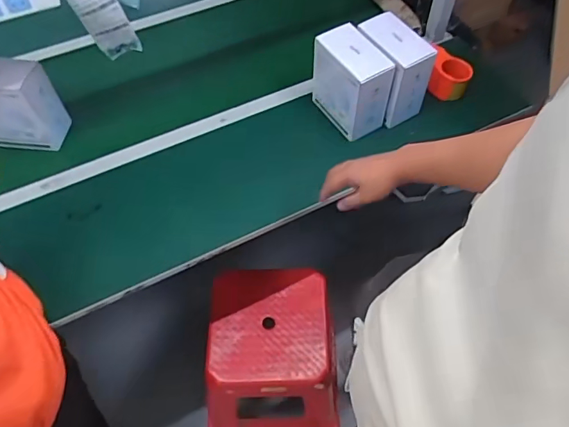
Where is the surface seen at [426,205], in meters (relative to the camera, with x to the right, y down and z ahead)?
(0.478, -0.027, 1.583)

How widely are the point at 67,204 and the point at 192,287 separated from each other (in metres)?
0.484

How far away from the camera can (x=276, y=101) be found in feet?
3.867

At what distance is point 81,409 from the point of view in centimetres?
130.6

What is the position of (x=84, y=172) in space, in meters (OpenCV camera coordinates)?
(-0.453, -0.094, 1.082)

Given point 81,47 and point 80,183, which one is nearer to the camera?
point 80,183

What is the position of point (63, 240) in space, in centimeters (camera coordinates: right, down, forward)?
(-47.8, 5.7, 103.2)

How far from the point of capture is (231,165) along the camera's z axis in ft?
3.718

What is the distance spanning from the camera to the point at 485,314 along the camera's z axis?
1.076 feet

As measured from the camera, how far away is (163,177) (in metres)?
1.098

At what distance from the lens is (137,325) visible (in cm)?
139.6

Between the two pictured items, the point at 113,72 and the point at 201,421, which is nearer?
the point at 113,72

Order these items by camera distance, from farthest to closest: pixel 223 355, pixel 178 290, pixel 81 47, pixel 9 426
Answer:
1. pixel 178 290
2. pixel 81 47
3. pixel 223 355
4. pixel 9 426

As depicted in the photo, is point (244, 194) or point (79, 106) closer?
point (244, 194)

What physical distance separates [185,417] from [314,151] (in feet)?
3.112

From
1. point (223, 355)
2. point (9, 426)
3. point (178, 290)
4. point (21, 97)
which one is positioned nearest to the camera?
point (9, 426)

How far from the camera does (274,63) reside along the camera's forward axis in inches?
55.29

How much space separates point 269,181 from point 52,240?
1.632 ft

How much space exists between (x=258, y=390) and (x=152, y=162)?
592mm

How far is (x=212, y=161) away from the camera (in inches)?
44.46

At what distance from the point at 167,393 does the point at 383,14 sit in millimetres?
1236

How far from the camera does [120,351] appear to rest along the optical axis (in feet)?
4.568

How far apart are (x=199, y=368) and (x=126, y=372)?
22.3 cm
